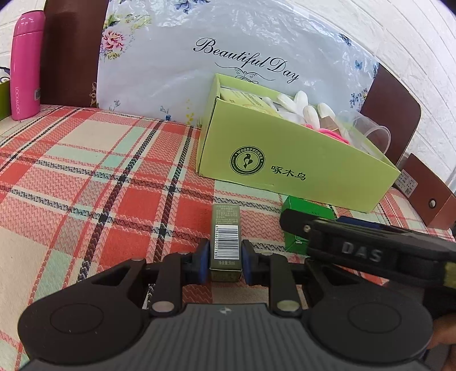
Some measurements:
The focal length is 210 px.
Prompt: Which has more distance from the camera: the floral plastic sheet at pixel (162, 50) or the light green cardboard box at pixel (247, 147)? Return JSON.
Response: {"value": "floral plastic sheet"}

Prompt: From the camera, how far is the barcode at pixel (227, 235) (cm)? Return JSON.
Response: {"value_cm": 13.7}

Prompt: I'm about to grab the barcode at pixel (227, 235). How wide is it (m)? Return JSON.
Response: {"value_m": 0.015}

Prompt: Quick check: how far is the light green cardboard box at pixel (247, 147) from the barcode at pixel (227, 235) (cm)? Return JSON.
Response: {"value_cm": 10.1}

